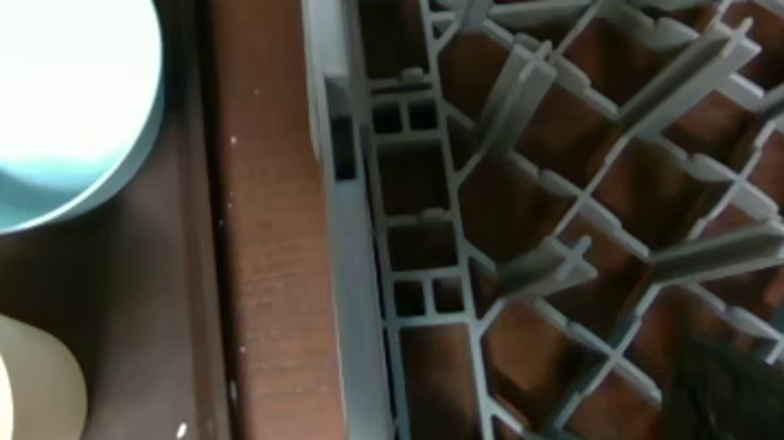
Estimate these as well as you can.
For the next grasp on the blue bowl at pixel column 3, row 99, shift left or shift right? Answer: Left, judging by the image.
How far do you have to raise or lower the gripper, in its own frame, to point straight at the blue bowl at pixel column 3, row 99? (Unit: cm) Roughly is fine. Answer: It's 4 centimetres down.
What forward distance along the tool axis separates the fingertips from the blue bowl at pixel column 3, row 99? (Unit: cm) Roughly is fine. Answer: The blue bowl at pixel column 3, row 99 is 20 centimetres ahead.
